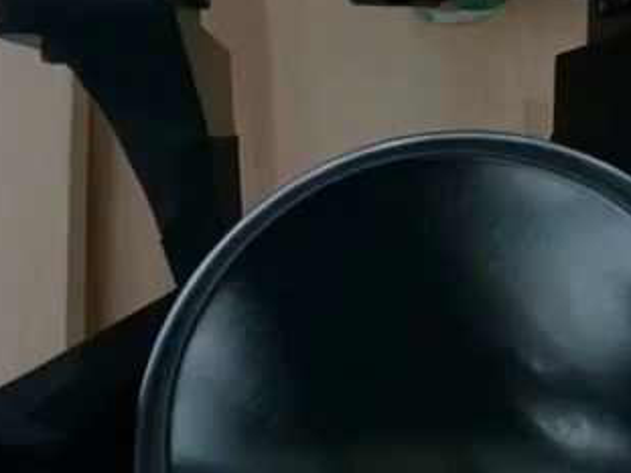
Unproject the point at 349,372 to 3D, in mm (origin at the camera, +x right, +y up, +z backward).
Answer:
(4, -15, -72)

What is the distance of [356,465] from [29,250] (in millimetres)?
230

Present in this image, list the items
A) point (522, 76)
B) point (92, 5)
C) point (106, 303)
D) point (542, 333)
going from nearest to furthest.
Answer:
point (542, 333), point (92, 5), point (522, 76), point (106, 303)

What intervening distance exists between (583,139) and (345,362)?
0.08m

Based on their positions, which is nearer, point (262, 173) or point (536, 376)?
point (536, 376)

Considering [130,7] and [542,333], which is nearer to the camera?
[542,333]

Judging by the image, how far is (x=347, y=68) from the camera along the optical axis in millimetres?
297

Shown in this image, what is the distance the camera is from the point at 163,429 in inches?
2.78

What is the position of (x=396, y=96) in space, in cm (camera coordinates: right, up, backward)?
(3.7, 6.3, -28.9)

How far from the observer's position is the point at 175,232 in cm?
12.0

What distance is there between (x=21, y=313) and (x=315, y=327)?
224mm

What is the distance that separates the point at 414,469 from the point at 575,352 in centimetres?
2.1

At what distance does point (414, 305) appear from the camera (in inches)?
2.82

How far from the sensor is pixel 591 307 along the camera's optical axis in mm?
69

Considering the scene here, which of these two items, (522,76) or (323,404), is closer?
(323,404)

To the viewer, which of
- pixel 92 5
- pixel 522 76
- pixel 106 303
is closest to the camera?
pixel 92 5

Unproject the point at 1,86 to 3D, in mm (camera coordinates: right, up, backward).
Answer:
(-132, 64, -287)

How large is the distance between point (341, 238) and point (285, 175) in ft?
0.74

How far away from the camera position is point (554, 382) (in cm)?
6.9

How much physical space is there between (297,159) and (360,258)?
227mm

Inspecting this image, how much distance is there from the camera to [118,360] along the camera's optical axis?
76 mm

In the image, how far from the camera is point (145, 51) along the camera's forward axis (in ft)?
0.34

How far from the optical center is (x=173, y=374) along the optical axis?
71 mm
